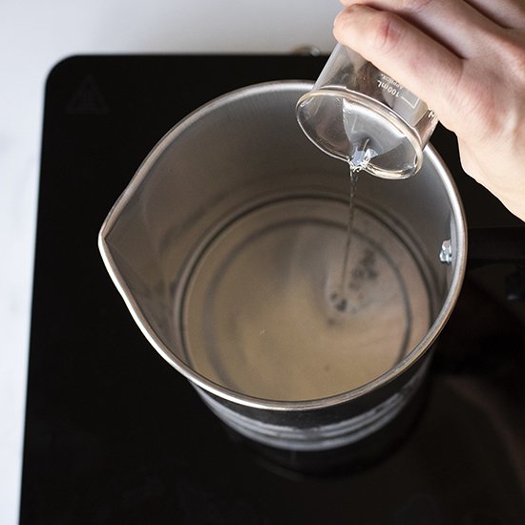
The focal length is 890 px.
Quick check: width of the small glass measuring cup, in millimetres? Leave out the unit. 51
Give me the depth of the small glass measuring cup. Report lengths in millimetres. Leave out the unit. 348
